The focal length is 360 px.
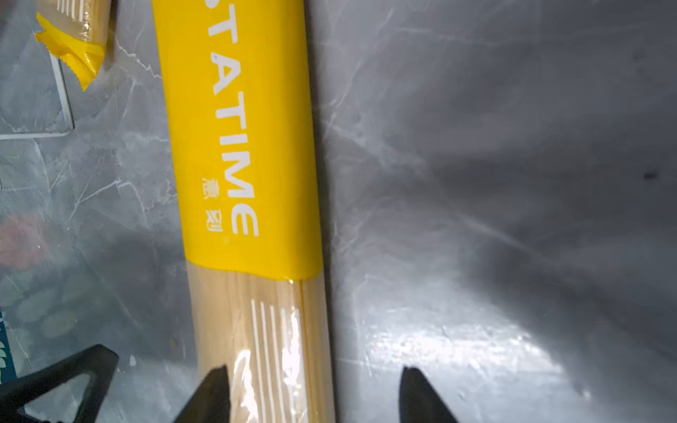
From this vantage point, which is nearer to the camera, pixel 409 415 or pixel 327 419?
pixel 409 415

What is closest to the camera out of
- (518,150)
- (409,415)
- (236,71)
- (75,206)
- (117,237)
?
(409,415)

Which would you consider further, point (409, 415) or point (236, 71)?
point (236, 71)

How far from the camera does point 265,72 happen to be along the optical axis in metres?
0.12

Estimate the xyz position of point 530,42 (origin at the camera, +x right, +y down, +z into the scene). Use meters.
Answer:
(0.052, -0.044, 0.099)

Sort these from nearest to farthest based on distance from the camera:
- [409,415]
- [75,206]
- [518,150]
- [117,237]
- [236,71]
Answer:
[409,415]
[518,150]
[236,71]
[117,237]
[75,206]

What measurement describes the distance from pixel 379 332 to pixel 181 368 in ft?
0.55

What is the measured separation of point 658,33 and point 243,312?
0.15 meters

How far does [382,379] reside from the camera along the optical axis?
14.9cm

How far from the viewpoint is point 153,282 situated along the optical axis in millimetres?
244

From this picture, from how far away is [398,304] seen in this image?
138 mm

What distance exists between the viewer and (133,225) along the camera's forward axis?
0.24m

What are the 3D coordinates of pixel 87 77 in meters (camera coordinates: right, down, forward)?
(-0.161, -0.081, 0.210)

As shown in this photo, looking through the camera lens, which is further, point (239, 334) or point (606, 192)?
point (239, 334)

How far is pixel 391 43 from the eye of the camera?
11.9cm

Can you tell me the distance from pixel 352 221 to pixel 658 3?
0.10 metres

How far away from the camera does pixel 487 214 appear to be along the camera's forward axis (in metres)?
0.11

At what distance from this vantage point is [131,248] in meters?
0.25

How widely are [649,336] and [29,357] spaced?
0.68m

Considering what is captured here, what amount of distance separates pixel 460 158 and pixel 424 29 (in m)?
0.04

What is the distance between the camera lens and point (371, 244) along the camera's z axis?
5.49 inches

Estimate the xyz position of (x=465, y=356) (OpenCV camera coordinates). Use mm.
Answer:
(42, 45, 128)

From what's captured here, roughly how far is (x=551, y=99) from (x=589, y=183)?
23 millimetres
